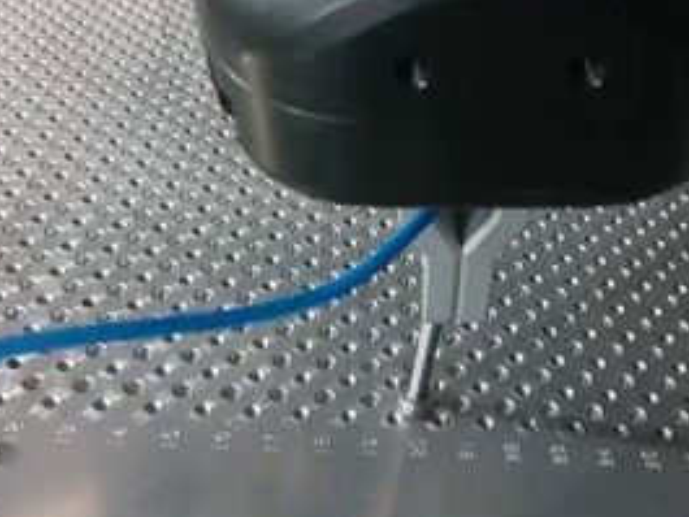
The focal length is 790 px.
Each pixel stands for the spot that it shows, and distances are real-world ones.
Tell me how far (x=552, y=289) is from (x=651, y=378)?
7.0cm

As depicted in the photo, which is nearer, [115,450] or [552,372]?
[115,450]

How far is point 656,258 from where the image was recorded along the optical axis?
0.438m

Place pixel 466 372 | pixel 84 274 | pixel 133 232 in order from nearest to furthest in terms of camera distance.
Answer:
pixel 466 372, pixel 84 274, pixel 133 232

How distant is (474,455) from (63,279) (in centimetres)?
20.9

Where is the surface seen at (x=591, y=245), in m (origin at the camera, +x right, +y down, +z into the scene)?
(0.140, -0.007, 0.441)

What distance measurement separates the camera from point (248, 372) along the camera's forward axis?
0.348m

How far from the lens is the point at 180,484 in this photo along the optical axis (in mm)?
303

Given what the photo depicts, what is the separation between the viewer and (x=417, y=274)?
0.410 m

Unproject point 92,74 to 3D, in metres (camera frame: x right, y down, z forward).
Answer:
(-0.168, -0.124, 0.545)

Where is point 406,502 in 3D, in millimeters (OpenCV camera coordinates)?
(24, 94, 303)

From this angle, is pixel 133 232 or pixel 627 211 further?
pixel 627 211

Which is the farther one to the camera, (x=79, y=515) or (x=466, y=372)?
(x=466, y=372)

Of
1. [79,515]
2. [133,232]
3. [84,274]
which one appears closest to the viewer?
[79,515]

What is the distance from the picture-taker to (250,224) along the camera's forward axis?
1.419 ft

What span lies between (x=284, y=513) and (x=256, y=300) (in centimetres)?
11.8

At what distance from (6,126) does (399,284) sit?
260 millimetres

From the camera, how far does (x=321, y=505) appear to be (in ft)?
0.983

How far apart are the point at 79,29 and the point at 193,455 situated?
1.296 feet

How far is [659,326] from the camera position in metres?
0.393

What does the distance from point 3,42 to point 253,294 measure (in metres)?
0.312

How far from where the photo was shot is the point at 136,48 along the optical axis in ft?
1.905

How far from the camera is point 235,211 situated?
0.441m
